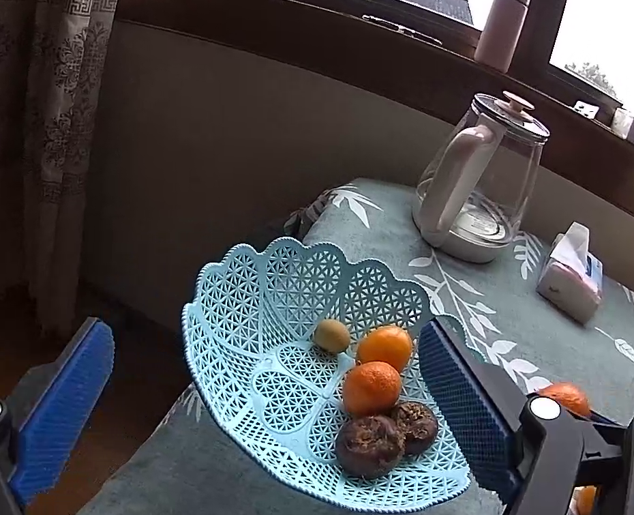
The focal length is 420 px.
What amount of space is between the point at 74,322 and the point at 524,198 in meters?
1.103

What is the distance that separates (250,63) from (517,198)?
0.519 metres

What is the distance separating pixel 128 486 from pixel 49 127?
76.8cm

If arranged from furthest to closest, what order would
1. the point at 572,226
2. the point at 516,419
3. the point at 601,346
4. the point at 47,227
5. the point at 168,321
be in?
the point at 168,321 > the point at 47,227 > the point at 572,226 > the point at 601,346 > the point at 516,419

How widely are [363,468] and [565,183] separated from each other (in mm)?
653

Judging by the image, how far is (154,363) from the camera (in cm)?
107.1

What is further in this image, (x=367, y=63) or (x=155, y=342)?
(x=155, y=342)

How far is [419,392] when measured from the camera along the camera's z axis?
306mm

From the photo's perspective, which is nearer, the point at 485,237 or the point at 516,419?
the point at 516,419

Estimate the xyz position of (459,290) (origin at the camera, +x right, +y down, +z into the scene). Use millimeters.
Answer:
(161, 39, 452)

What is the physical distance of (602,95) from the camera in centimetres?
68.3

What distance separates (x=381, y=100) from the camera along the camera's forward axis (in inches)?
26.83

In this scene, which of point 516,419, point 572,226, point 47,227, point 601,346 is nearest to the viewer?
point 516,419

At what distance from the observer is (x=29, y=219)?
2.754ft

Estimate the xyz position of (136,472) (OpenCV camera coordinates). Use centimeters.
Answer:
(-9.8, 12.7, 20.2)

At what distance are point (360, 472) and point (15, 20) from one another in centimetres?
97.8

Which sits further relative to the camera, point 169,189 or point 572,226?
point 169,189

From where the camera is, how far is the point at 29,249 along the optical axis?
879 millimetres

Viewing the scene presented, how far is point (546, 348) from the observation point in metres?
0.411

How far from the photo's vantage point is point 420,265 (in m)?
0.466

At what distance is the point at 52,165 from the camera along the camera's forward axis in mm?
737

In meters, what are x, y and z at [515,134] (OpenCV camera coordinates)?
(0.236, -0.136, 0.438)

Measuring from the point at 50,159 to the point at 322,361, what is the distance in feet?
2.452
